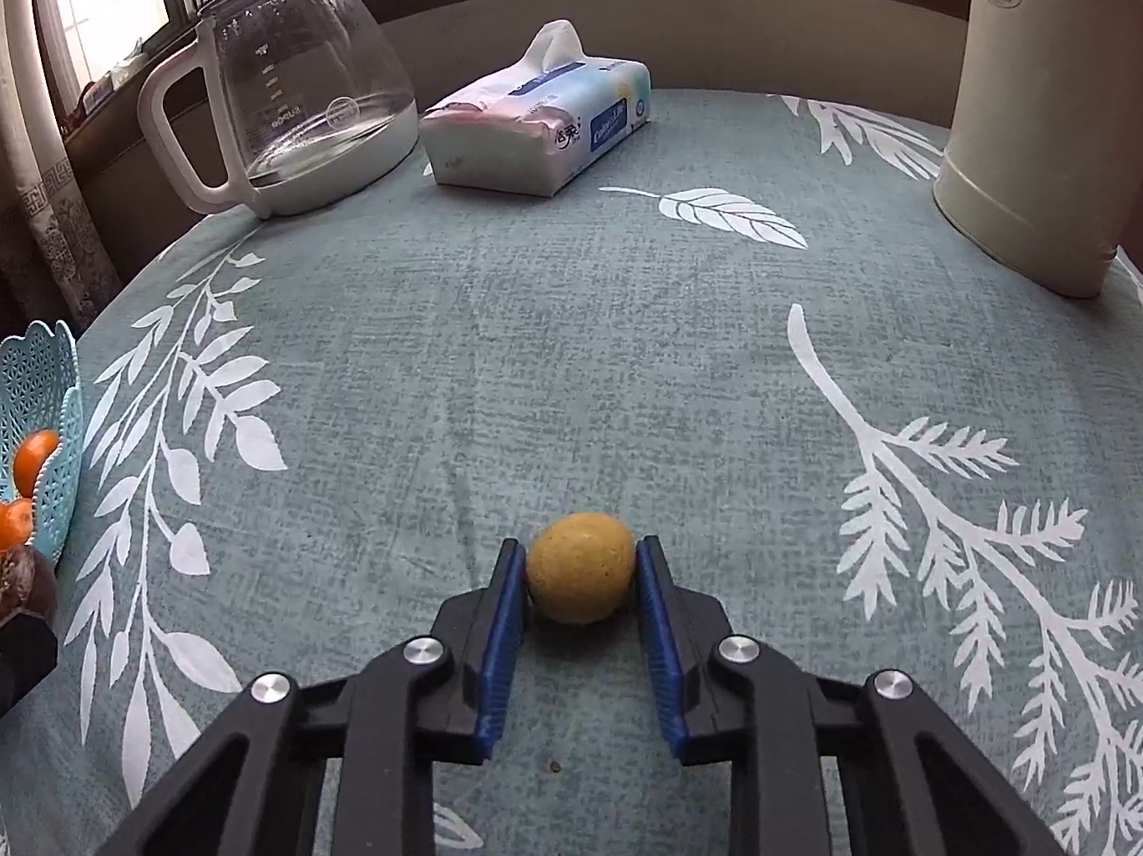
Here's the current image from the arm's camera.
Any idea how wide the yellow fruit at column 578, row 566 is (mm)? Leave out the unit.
24

